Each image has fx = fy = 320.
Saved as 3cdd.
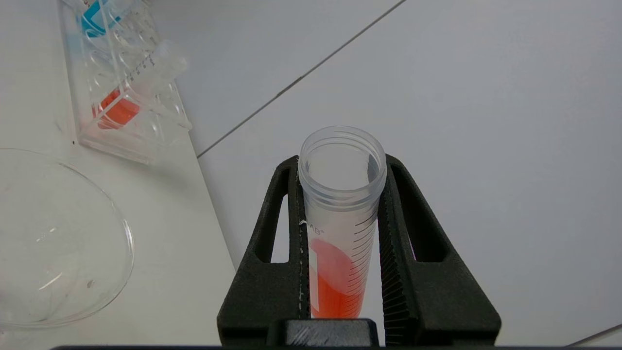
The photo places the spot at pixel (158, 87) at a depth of 0.308 meters.
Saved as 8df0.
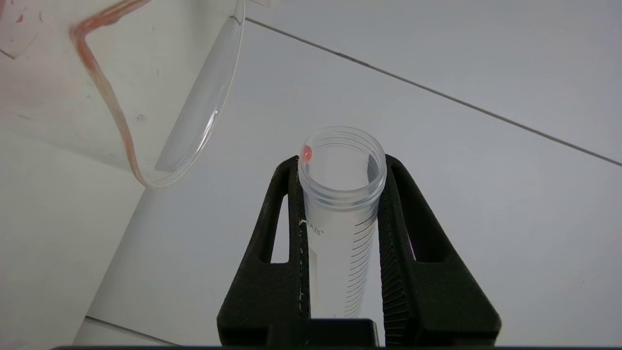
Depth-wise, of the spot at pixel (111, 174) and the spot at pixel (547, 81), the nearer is the spot at pixel (111, 174).
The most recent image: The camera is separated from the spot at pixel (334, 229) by 0.157 meters.
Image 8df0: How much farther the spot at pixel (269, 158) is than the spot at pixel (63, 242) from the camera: 0.158 meters.
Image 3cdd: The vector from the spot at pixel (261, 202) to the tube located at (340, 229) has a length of 0.321 meters.
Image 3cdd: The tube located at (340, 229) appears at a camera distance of 0.113 meters.
